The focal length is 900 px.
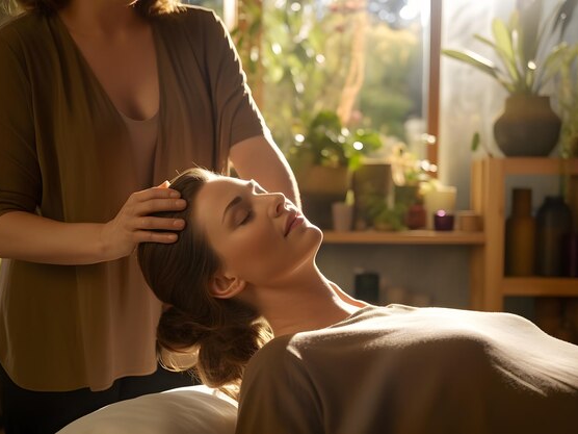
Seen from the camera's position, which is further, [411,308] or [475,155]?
[475,155]

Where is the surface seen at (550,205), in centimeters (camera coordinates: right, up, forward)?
(102, 4, 351)

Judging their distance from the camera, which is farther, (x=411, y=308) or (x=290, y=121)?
(x=290, y=121)

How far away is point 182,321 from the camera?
5.21ft

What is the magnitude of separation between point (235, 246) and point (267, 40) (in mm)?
2341

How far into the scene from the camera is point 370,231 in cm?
355

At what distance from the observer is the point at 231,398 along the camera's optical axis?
5.27 ft

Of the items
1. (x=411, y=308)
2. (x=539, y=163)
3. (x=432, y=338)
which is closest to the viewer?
(x=432, y=338)

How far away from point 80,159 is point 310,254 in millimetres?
459

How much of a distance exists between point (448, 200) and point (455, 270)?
1.07 ft

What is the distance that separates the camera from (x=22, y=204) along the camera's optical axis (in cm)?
160

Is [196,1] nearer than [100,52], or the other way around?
[100,52]

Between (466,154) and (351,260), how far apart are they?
66 cm

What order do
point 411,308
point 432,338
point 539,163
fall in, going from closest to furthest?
point 432,338 → point 411,308 → point 539,163

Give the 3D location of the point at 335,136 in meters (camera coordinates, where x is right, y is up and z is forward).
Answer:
(0.18, 0.32, 3.59)

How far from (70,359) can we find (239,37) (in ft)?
7.33

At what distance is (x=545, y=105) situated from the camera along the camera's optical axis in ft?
11.4

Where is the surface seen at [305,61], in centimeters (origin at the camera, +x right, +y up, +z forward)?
(7, 66, 381)

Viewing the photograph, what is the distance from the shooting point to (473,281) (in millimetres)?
3710

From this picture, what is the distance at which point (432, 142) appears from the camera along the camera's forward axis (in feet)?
12.7

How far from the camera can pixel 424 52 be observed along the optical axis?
391 centimetres

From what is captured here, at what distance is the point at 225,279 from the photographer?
1.57 m

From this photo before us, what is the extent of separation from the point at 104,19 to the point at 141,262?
1.66ft
